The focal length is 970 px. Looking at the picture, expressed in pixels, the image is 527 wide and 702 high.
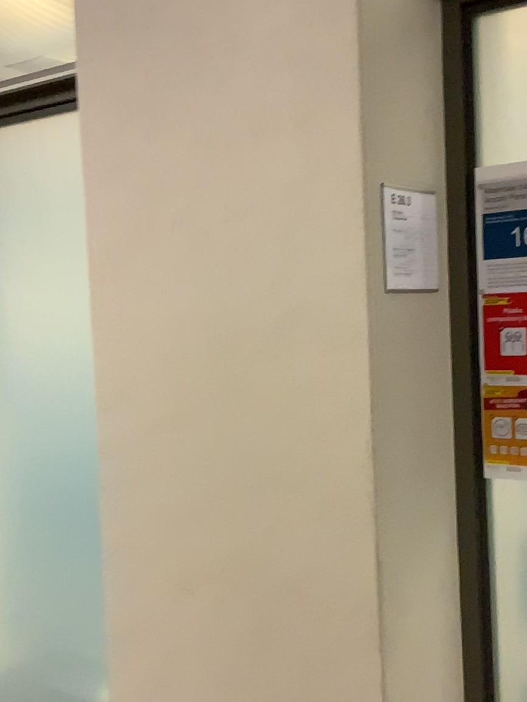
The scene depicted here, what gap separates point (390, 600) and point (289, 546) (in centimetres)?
24

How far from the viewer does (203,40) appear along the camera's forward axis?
2.12m

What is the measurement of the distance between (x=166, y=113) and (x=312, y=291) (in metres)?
0.57

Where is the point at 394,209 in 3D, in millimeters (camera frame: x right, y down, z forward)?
(263, -284, 1935)

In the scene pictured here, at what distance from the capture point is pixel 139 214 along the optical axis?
2.27 meters

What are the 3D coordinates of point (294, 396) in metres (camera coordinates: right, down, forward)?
(0.06, 0.09, 2.01)

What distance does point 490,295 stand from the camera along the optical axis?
2078 mm

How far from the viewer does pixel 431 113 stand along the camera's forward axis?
1980 millimetres

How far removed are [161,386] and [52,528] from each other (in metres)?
1.06

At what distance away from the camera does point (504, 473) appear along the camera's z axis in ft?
6.83

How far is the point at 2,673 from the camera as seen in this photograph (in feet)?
11.0

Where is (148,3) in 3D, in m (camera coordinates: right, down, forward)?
(-0.26, -0.78, 2.22)

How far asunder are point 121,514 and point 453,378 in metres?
0.87

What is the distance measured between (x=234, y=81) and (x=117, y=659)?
140 centimetres

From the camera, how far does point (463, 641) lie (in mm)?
2135

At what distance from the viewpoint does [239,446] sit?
2117mm

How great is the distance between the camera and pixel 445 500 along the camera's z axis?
2011 millimetres
